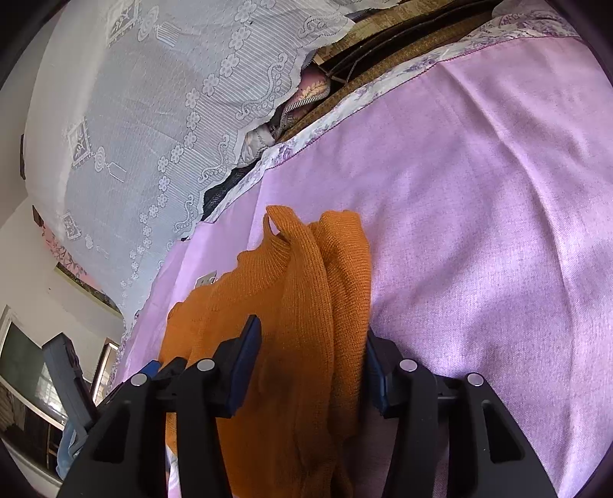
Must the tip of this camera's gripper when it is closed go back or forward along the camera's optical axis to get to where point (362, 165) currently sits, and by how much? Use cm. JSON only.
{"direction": "forward", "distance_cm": 5.3}

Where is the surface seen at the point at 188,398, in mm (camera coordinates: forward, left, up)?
(56, 36, -42)

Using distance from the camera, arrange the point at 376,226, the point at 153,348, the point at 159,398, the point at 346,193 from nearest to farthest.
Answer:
the point at 159,398
the point at 376,226
the point at 346,193
the point at 153,348

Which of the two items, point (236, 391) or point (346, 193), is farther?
point (346, 193)

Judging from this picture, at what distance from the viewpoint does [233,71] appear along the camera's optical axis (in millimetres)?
328

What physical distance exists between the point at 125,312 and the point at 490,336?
1.303 meters

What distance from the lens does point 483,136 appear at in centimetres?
10.3

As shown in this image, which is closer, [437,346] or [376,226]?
[437,346]

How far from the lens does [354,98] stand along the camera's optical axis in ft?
0.794

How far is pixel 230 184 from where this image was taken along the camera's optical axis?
22.35 inches

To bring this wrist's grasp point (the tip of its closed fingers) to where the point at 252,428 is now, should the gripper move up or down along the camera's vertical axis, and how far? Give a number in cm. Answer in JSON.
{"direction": "down", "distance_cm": 5.5}

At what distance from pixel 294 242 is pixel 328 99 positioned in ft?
1.305

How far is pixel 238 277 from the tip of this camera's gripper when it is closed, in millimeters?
91

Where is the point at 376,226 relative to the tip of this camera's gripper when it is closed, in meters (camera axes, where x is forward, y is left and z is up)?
(0.009, -0.040, 0.058)

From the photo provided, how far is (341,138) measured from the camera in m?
0.211

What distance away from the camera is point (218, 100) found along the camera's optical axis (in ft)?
1.254

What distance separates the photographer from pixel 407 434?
0.148 feet

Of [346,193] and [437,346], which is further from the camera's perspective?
[346,193]

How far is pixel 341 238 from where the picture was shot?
0.397 feet

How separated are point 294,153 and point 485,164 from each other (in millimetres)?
242

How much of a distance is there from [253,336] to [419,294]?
0.253 ft

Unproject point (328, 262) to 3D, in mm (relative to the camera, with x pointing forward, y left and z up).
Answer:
(119, -10, -1)

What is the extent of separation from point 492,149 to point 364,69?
358mm

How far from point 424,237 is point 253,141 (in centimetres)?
47.8

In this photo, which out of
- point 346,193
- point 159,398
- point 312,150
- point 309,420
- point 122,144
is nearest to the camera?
point 159,398

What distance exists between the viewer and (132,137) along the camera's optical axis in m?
0.446

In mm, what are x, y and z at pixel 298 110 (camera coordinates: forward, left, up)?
(408, 20, 306)
